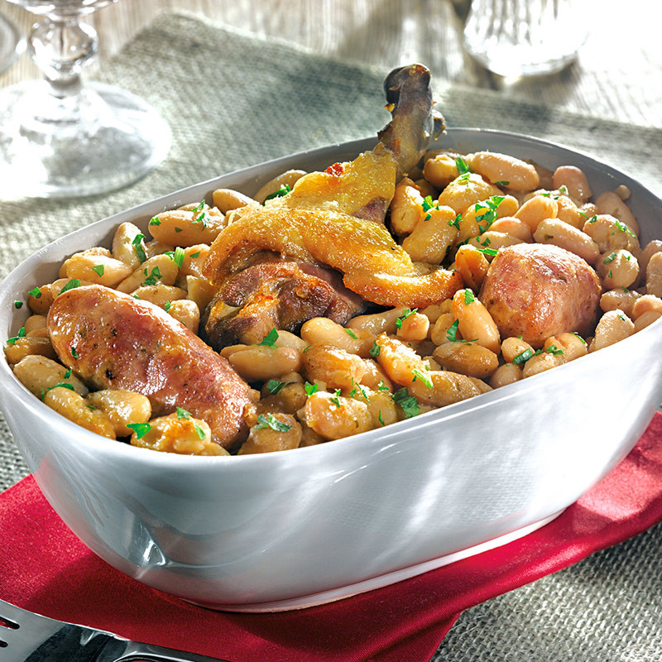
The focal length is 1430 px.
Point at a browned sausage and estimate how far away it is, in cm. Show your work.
Location: (148, 358)
Endpoints: (54, 304), (242, 413)
Size in the image = sqrt((242 - 54)**2 + (413 - 304)**2) = 217 px
Real size ~ 8.0 cm
Depth = focal length * real size / size in the image = 1430 * 8.0 / 217 = 52.7 cm
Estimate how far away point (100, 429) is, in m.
0.499
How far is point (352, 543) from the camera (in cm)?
52.1
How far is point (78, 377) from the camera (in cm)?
53.2
